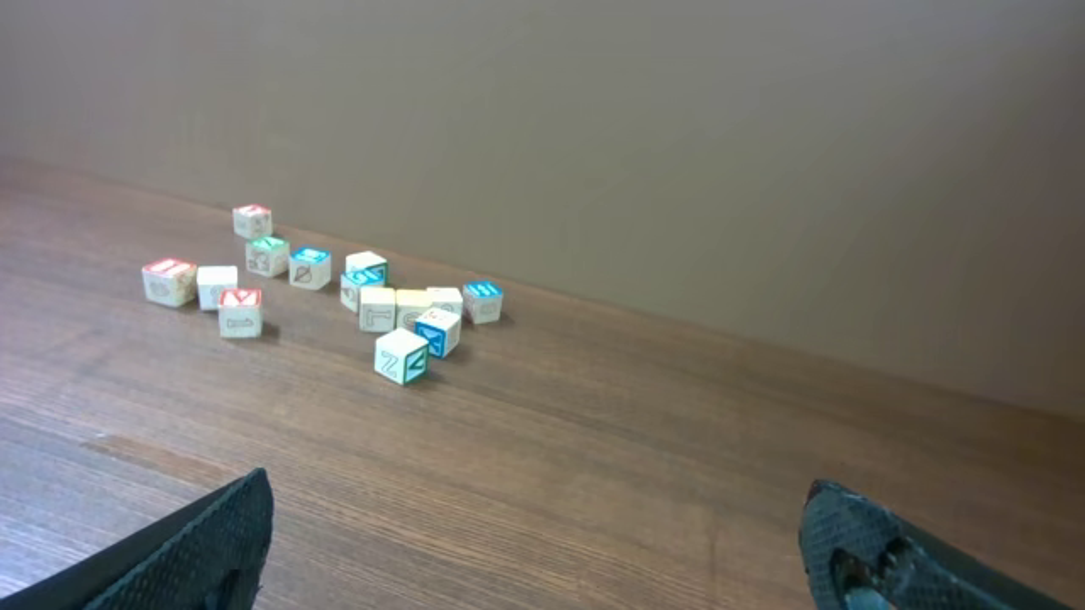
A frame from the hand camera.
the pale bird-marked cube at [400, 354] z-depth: 42.0cm.
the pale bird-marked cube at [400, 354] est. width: 4.1cm.
